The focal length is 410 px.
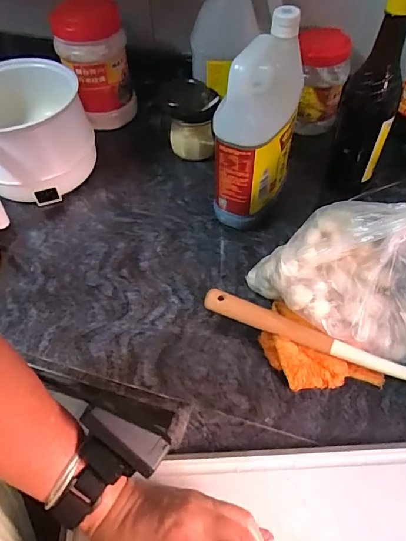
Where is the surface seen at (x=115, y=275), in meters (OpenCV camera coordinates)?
(-0.111, 0.006, 0.518)

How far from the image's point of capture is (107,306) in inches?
19.40

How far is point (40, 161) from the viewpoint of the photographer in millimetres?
539

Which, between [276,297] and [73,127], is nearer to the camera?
[276,297]

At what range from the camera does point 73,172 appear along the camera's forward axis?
0.587 meters

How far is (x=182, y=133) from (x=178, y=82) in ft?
0.255

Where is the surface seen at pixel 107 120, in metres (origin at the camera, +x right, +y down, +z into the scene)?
(-0.161, -0.253, 0.692)

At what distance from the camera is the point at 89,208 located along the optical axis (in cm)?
59.3

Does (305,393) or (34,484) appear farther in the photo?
(305,393)

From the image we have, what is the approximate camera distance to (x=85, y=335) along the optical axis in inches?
18.53

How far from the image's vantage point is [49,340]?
467 millimetres

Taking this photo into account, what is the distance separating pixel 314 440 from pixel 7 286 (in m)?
0.396

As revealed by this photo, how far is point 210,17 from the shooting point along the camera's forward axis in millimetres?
613

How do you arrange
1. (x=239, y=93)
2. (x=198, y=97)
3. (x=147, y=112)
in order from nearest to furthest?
1. (x=239, y=93)
2. (x=198, y=97)
3. (x=147, y=112)

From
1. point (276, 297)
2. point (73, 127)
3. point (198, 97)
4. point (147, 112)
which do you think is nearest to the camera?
point (276, 297)

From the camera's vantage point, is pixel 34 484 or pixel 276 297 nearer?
pixel 34 484

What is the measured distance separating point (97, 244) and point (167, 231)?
0.313 ft

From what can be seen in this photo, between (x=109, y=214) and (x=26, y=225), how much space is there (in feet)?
0.392

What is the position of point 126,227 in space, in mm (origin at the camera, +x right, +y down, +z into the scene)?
(-106, -59, 566)

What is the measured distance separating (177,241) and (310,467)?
0.311 metres

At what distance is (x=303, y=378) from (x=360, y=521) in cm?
12.8

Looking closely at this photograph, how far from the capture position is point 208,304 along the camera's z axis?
457mm

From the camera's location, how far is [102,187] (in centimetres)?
61.5
